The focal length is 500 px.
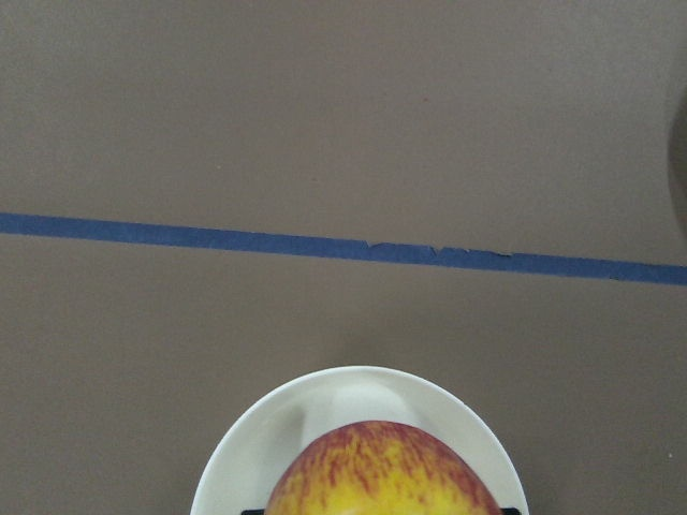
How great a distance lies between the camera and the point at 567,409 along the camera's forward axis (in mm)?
241

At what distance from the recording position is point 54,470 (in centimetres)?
22.9

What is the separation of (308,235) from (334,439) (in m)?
0.109

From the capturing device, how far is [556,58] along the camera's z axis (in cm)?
27.1

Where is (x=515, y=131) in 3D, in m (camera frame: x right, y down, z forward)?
(0.091, -0.068, 0.263)

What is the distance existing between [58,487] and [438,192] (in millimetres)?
229

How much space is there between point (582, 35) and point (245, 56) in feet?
0.605

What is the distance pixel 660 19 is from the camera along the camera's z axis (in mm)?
277

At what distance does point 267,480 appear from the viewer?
0.699 ft

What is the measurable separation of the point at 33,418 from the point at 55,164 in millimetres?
124

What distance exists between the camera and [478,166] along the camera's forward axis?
0.848 feet

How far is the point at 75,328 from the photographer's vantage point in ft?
0.785

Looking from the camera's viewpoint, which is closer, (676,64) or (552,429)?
(552,429)

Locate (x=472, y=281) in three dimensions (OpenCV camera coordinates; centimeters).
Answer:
(6.5, 1.1, 24.9)

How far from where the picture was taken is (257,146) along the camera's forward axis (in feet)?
0.842

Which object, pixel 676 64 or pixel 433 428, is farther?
pixel 676 64

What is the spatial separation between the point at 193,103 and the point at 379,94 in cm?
9.7

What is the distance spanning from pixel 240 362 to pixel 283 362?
2.1cm

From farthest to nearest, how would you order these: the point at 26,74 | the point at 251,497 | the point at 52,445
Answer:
the point at 26,74 > the point at 52,445 > the point at 251,497

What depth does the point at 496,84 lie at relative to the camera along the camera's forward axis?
267 millimetres

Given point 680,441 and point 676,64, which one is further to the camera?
point 676,64

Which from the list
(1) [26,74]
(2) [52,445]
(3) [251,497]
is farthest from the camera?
(1) [26,74]

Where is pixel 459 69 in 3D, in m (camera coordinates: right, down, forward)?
(0.062, -0.102, 0.267)
